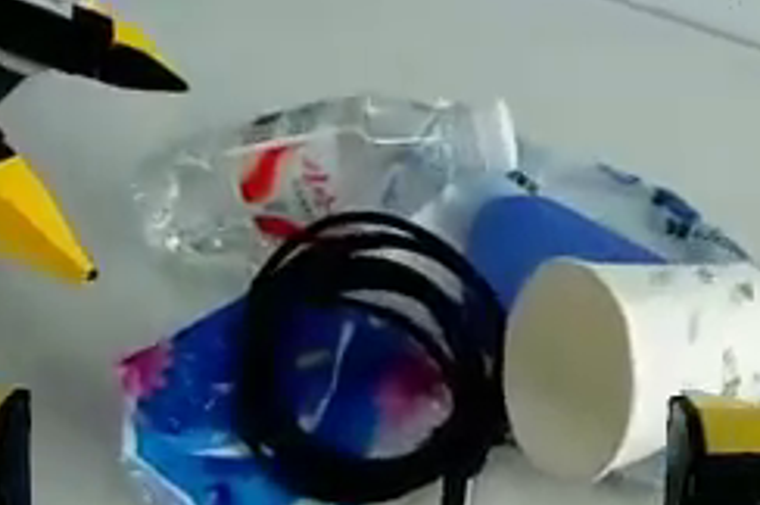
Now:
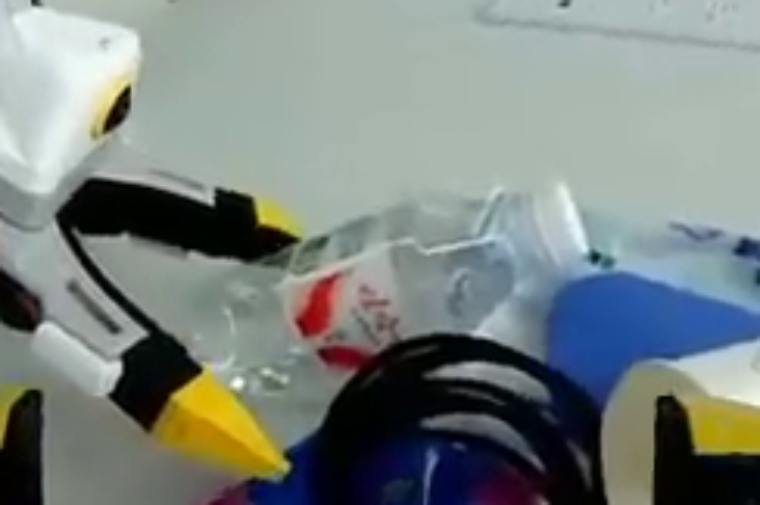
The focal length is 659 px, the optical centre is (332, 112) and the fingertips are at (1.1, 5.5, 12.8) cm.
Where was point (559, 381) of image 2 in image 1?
[473, 279]
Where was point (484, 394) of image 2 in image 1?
[406, 277]
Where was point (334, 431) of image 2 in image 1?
[259, 296]
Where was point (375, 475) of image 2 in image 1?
[293, 342]
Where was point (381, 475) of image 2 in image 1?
[299, 343]
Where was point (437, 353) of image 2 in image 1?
[366, 235]
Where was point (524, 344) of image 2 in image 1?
[449, 239]
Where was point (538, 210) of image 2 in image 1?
[478, 123]
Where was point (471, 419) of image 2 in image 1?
[392, 296]
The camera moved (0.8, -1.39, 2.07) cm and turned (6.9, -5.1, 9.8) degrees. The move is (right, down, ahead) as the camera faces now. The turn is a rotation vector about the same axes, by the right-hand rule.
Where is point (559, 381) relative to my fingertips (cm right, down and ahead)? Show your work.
Match in image 1: (473, 279)
Lens distortion: too large to triangulate
Depth ≈ 19.9 cm
Right of the camera ≈ 7.6 cm
Down from the camera ≈ 9.0 cm
Offset = (right, down, depth) - fingertips = (7.6, 9.0, 19.9) - (1.1, 5.5, 12.8) = (6.5, 3.5, 7.1) cm
Between the fingers? no
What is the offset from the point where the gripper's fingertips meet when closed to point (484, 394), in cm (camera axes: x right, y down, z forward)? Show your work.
Match in image 1: (406, 277)
Lens distortion: too large to triangulate
Depth ≈ 20.1 cm
Right of the camera ≈ 5.0 cm
Down from the camera ≈ 9.4 cm
Offset = (right, down, depth) - fingertips = (5.0, 9.4, 20.1) - (1.1, 5.5, 12.8) = (3.9, 3.9, 7.3) cm
Between the fingers? no
